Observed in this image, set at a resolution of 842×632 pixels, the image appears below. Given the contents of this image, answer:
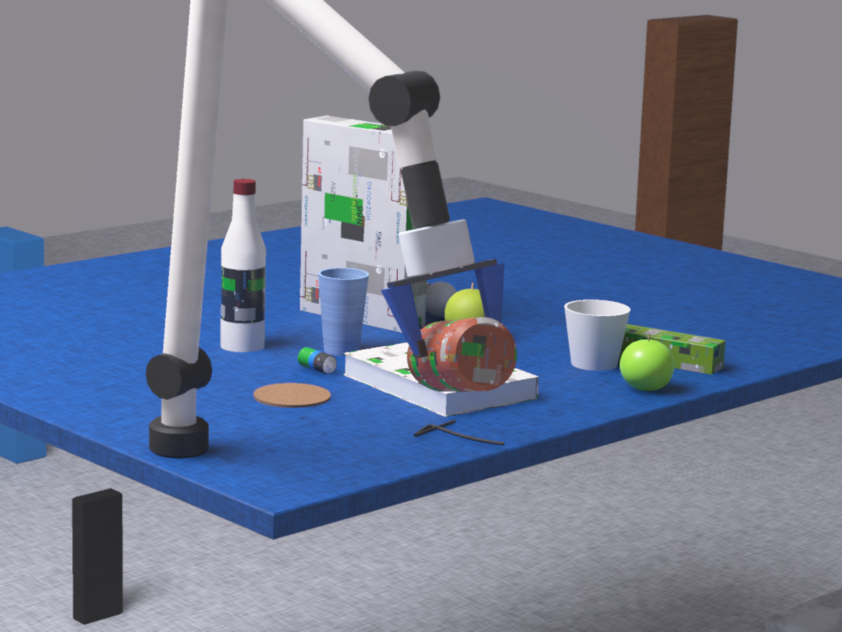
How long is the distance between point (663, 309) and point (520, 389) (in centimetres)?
56.6

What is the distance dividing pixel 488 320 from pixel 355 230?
2.932 ft

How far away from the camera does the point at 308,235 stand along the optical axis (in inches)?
121.02

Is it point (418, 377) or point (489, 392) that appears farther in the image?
point (489, 392)

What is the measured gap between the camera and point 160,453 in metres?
2.423

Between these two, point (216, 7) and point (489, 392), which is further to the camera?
point (489, 392)

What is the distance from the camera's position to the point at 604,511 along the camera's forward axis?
5036 millimetres

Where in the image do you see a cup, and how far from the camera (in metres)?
(342, 309), 2.853 metres

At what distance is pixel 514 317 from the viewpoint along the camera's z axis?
3114 millimetres

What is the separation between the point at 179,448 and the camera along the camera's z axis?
241.7 cm

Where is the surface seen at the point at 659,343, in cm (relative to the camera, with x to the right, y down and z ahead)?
(30.9, 3.6, 274.6)

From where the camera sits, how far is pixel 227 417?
2.584m

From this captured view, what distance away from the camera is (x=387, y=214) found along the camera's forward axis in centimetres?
298.1

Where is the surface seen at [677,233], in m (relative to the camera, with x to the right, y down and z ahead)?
(0.715, -0.230, 5.881)

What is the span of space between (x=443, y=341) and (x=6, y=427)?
3265mm

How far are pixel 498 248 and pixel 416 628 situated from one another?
3.493ft

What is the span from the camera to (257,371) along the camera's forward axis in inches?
109.72

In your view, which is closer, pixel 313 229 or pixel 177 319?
pixel 177 319
